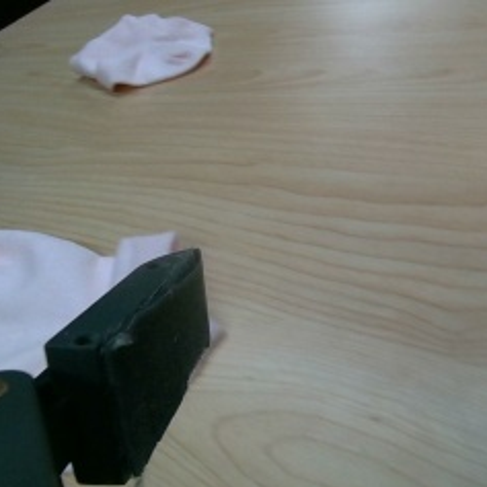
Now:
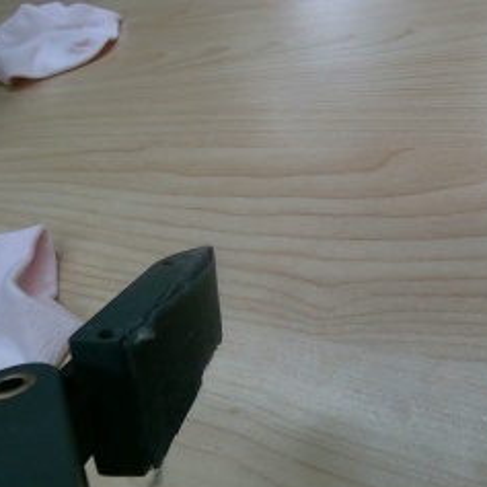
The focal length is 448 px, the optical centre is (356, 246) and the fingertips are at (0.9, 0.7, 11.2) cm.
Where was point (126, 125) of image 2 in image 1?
[233, 139]
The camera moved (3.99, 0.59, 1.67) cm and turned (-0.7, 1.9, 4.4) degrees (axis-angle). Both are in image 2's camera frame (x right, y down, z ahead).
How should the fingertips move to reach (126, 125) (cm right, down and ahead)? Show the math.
In image 1: (233, 139)
Lens distortion: small
Corrected for the turn = (233, 139) rotated by (0.7, -1.9, -4.4) degrees = (208, 143)
Disparity in x = 208 - 126 = 82 px
Pixels from centre = 208 - 356 = -148 px
Depth = (focal length * move right - pixels from centre * move ahead) / disparity = (448 * 3.99 - (-148) * 1.67) / 82 = (1787.52 - (-247.16)) / 82 = 2034.68 / 82 = 24.8 cm
Right of the camera = (x - centre x) * depth / focal length = (126 - 356) * 24.8 / 448 = -12.7 cm
Down from the camera = (y - centre y) * depth / focal length = (125 - 246) * 24.8 / 448 = -6.7 cm
From the fingertips = (right, down, depth) - fingertips = (-12.7, -6.7, 24.8) - (0.9, 0.7, 11.2) = (-13.6, -7.4, 13.6) cm
Between the fingers? no
